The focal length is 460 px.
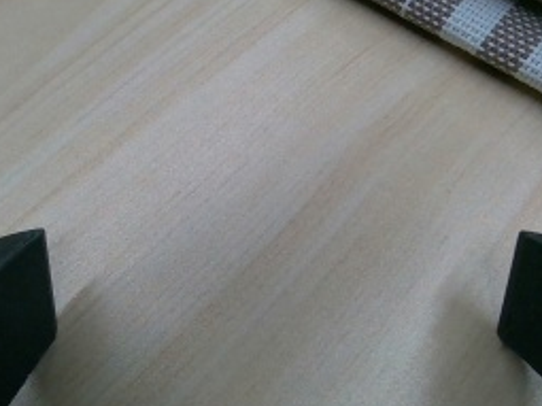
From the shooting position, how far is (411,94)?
13.2 cm

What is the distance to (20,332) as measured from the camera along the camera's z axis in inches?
2.71

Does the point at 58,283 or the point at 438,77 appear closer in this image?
the point at 58,283

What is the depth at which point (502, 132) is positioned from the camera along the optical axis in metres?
0.128

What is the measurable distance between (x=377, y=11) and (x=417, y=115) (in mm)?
41

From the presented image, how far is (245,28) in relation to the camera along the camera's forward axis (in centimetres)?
13.9

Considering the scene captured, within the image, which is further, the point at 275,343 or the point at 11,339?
the point at 275,343

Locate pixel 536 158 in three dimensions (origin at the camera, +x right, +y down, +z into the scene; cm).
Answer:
(6.8, -1.1, 12.5)

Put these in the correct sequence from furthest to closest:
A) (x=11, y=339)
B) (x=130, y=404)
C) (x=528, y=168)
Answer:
(x=528, y=168), (x=130, y=404), (x=11, y=339)

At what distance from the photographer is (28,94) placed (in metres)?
0.122

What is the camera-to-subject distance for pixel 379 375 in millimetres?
96

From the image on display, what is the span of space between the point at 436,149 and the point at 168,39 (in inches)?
3.21

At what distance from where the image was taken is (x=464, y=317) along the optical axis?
10.3cm

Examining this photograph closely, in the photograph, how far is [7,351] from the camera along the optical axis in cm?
6.5

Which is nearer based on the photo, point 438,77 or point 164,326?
point 164,326

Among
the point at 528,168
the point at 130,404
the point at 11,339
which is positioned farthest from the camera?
the point at 528,168

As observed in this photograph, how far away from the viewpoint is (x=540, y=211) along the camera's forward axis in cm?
11.7

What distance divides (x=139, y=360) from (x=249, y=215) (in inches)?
1.61

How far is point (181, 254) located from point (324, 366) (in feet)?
0.130

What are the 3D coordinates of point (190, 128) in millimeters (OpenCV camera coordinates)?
(-22, -20, 121)

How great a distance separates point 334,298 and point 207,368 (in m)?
0.031

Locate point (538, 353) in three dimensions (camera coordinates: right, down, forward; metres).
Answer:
(0.045, 0.026, 0.081)
